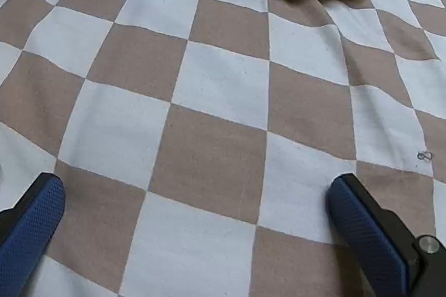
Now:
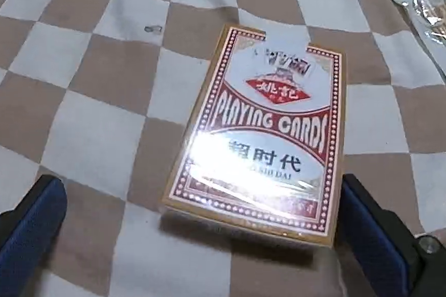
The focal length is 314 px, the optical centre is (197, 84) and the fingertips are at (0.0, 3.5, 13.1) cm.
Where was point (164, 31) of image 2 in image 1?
[431, 158]
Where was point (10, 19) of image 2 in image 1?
[212, 118]
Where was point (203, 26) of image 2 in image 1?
out of view
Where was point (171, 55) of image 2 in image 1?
[444, 188]
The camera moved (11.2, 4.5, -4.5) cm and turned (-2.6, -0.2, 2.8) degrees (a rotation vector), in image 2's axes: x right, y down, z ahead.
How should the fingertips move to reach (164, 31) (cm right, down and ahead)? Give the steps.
In image 1: (431, 158)
Lens distortion: too large to triangulate
Depth by eye ≈ 14.7 cm
Right of the camera = (x − centre x) × depth / focal length = (164 − 197) × 14.7 / 314 = -1.5 cm
Down from the camera = (y − centre y) × depth / focal length = (31 − 84) × 14.7 / 314 = -2.5 cm
From the fingertips = (right, down, depth) − fingertips = (-1.5, -2.5, 14.7) − (0.0, 3.5, 13.1) = (-1.5, -6.0, 1.6) cm
Would closing now pinch that exact spot? no
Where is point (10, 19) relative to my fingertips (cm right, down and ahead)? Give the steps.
In image 1: (212, 118)
Lens distortion: too large to triangulate
Depth by eye ≈ 15.5 cm
Right of the camera ≈ -10.8 cm
Down from the camera ≈ -3.8 cm
From the fingertips = (right, down, depth) − fingertips = (-10.8, -3.8, 15.5) − (0.0, 3.5, 13.1) = (-10.8, -7.3, 2.4) cm
Would closing now pinch that exact spot? no
